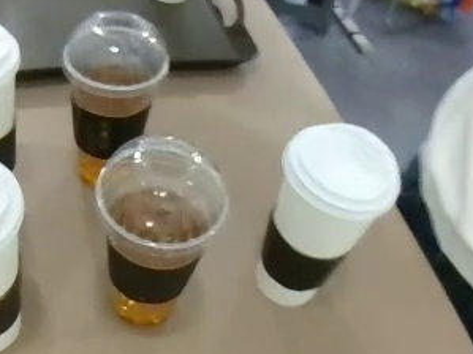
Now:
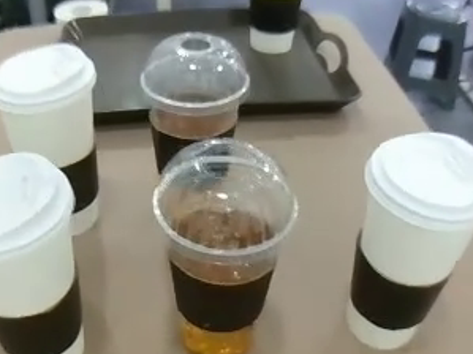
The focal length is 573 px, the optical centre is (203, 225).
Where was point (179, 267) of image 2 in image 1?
[120, 253]
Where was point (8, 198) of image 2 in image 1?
out of view
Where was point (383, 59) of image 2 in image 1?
out of view
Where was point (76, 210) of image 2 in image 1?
out of view
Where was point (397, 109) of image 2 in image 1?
[291, 65]
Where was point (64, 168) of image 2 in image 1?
out of view
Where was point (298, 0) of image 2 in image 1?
out of view
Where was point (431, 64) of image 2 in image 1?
out of view
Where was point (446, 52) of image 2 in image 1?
out of view
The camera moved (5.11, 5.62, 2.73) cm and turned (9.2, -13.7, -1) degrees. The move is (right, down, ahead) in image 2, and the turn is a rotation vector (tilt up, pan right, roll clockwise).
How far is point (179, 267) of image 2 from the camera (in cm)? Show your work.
Match in image 1: (120, 253)
Lens distortion: small
Corrected for the turn = (120, 253) rotated by (-9.2, 13.7, 1) degrees = (256, 346)
Parallax in y = 346 - 267 = 79 px
Pixels from centre = 346 - 225 = 121 px
Depth = (focal length * move down - pixels from centre * move ahead) / parallax = (573 * 5.62 - 121 * 2.73) / 79 = (3220.26 - 330.33) / 79 = 2889.93 / 79 = 36.6 cm
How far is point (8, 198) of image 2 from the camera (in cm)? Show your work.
Match in image 1: out of view, so can't triangulate
Estimated depth ~ 32.5 cm
